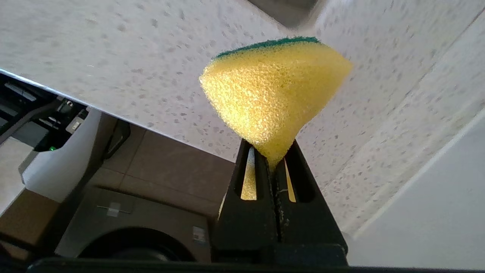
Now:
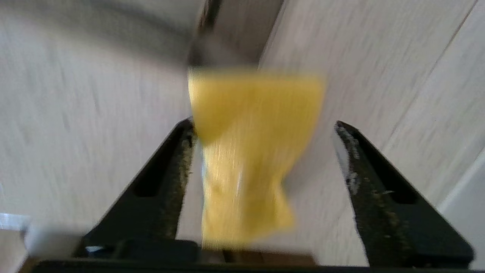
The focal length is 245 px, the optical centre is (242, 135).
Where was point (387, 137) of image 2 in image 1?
[396, 96]
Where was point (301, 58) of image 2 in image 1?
[344, 10]
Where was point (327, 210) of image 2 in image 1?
[336, 153]
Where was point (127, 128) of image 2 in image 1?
[202, 40]
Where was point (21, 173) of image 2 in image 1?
[115, 61]
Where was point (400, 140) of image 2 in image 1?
[407, 101]
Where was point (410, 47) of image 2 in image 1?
[431, 19]
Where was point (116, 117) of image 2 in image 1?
[196, 28]
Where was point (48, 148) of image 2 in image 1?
[140, 43]
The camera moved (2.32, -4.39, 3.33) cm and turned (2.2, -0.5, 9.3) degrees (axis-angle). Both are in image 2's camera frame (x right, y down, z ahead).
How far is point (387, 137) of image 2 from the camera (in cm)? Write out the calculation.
Same point in image 1: (396, 96)
Lens distortion: small
With the camera's turn undone = (396, 96) rotated by (-2.2, 0.5, -9.3) degrees = (390, 81)
Shift in y = 81 − 137 = -56 px
Pixels from centre = 81 − 135 = -54 px
Depth = (focal length × move down − pixels from centre × move ahead) / shift = (245 × (-4.39) − (-54) × 3.33) / (-56) = (-1075.55 − (-179.82)) / (-56) = -895.73 / (-56) = 16.0 cm
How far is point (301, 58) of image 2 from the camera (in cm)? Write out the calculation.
Same point in image 1: (344, 10)
Lens distortion: small
With the camera's turn undone = (344, 10) rotated by (-2.2, 0.5, -9.3) degrees = (324, 7)
Shift in y = 7 − 58 = -51 px
Pixels from centre = 7 − 135 = -128 px
Depth = (focal length × move down − pixels from centre × move ahead) / shift = (245 × (-4.39) − (-128) × 3.33) / (-51) = (-1075.55 − (-426.24)) / (-51) = -649.31 / (-51) = 12.7 cm
